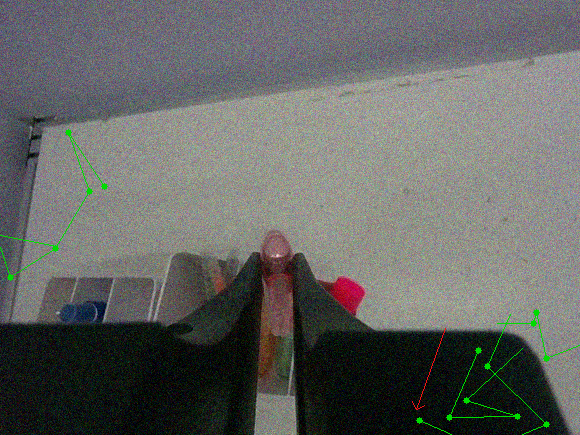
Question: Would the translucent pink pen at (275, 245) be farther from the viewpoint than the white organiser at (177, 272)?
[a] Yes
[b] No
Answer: b

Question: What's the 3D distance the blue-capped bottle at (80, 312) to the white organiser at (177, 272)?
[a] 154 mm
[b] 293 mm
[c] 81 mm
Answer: c

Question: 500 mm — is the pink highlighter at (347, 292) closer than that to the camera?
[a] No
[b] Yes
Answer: b

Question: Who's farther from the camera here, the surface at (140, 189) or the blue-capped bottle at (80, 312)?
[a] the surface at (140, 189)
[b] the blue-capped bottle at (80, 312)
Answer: a

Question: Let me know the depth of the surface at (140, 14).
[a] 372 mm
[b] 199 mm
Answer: a

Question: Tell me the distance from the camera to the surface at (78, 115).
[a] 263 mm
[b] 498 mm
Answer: b

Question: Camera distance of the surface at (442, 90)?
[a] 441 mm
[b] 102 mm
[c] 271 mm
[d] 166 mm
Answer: a

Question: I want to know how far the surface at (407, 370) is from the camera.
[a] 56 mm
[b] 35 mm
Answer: b

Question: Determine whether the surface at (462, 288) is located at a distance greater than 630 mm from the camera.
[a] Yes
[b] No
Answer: b

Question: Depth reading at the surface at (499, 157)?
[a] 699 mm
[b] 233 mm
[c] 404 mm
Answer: c

